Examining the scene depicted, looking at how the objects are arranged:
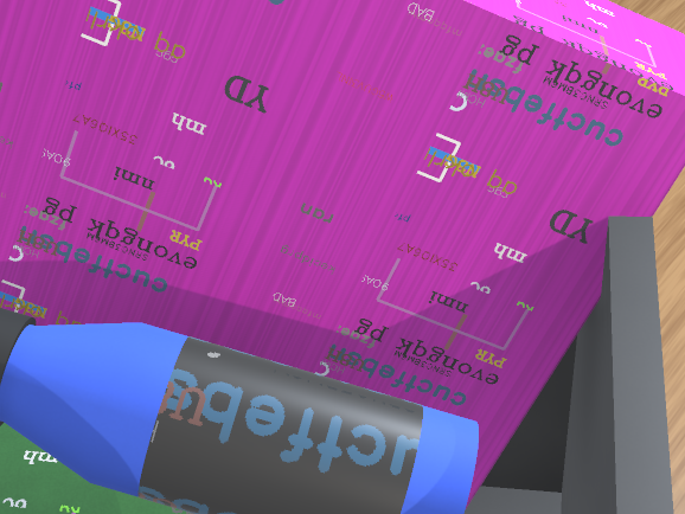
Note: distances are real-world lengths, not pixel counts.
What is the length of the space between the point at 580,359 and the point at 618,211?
0.120 metres

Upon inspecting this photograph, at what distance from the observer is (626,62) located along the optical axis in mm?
328

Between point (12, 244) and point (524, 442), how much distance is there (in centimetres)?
25.2

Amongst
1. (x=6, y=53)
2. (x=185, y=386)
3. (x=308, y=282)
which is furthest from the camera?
(x=308, y=282)

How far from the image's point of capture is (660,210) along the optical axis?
69.8cm

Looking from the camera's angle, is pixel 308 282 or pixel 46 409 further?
pixel 308 282

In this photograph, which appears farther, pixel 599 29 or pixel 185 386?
pixel 599 29

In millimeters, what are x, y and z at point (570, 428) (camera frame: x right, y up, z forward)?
(91, -68, 495)

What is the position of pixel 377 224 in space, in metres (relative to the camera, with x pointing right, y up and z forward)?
(0.010, 0.009, 0.351)

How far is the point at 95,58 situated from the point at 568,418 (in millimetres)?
270

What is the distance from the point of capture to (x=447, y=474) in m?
0.308

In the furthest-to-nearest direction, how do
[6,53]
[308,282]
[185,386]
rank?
1. [308,282]
2. [6,53]
3. [185,386]

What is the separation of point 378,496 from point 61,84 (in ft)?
0.454

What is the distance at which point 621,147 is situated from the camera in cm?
33.3

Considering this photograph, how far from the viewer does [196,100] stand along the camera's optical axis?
1.099ft

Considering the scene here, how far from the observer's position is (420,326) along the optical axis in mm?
368

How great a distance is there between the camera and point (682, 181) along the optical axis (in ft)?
2.353

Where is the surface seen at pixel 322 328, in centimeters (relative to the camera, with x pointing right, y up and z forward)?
(-0.6, -2.1, 37.1)

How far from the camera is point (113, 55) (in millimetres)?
330

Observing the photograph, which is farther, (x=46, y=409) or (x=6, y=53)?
(x=6, y=53)

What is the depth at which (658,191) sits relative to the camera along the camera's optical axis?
1.113 feet

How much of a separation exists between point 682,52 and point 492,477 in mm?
247

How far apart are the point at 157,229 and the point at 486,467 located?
129 millimetres
